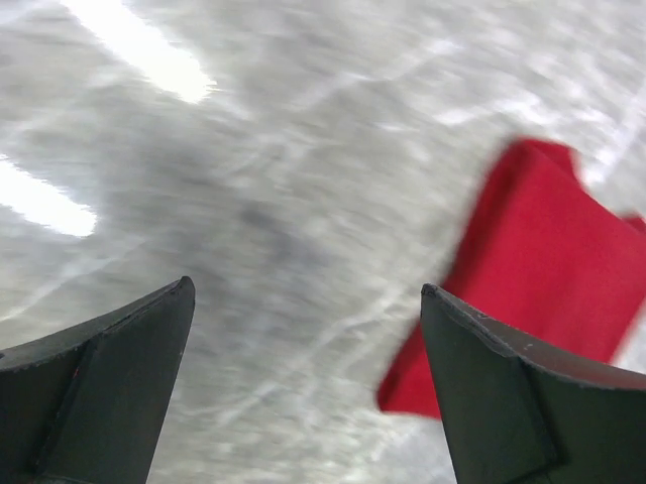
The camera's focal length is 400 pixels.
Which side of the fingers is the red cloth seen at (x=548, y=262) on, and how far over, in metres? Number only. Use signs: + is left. -0.178
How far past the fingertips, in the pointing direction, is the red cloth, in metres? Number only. 0.101
